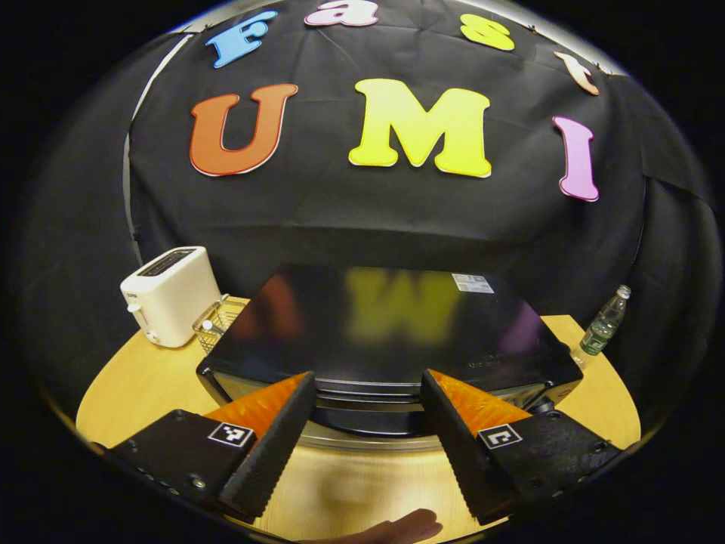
camera depth of point (x=439, y=265): 21.2in
distance camera to point (x=477, y=316): 8.1in
measured depth of point (x=521, y=149): 16.5in
real distance point (x=439, y=265) to point (x=262, y=411): 20.2in
point (x=471, y=178) depth: 18.3in
depth to point (x=574, y=230): 18.4in
point (x=456, y=177) depth value: 18.4in
distance from point (x=574, y=230) to point (x=471, y=178): 14.2in
